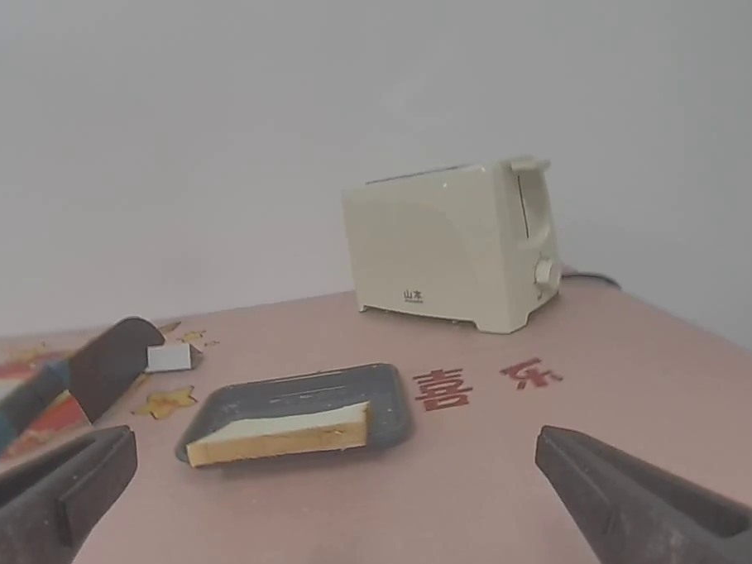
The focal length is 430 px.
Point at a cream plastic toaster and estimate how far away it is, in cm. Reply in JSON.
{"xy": [458, 245], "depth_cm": 39.7}
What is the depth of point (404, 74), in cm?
61.1
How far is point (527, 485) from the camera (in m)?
0.184
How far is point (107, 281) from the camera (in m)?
0.664
